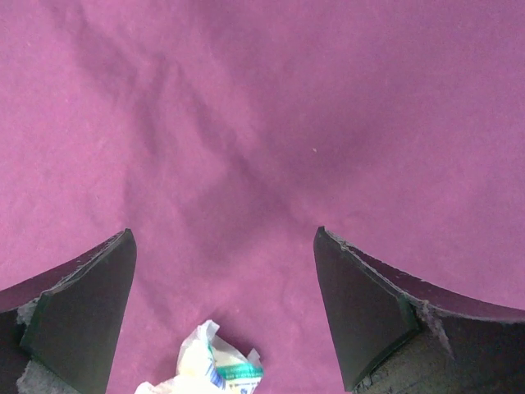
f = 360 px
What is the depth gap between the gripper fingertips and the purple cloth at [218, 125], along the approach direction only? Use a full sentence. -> The axial distance from the jaws to the purple cloth at [218, 125] is 8.1 cm.
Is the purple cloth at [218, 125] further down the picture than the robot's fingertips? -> No.
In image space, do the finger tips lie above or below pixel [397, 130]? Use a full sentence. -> In the frame, the finger tips are below pixel [397, 130].
